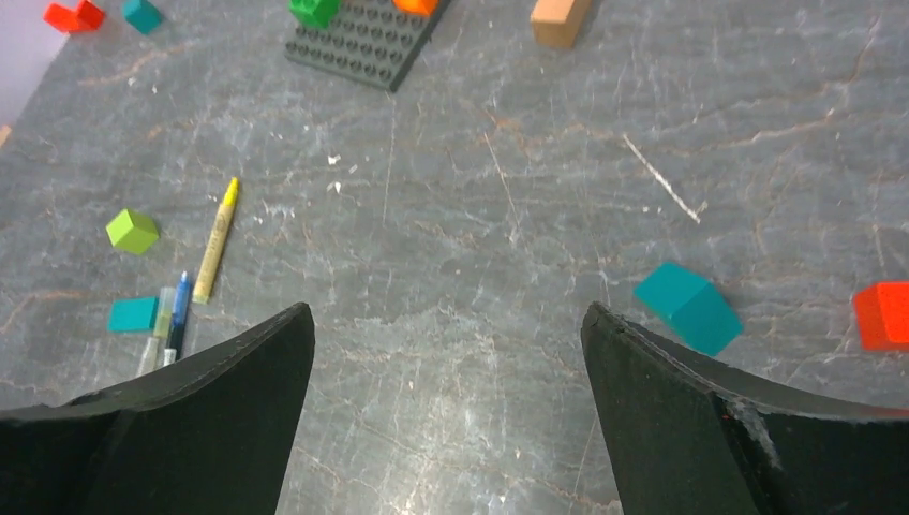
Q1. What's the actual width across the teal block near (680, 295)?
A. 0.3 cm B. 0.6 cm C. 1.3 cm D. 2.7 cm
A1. D. 2.7 cm

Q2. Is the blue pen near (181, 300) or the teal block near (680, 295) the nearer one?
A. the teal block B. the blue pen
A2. A. the teal block

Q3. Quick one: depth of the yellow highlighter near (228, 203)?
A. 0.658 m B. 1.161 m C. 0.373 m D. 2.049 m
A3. C. 0.373 m

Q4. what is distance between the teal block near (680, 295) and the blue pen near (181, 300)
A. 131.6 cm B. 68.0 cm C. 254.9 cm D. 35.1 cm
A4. D. 35.1 cm

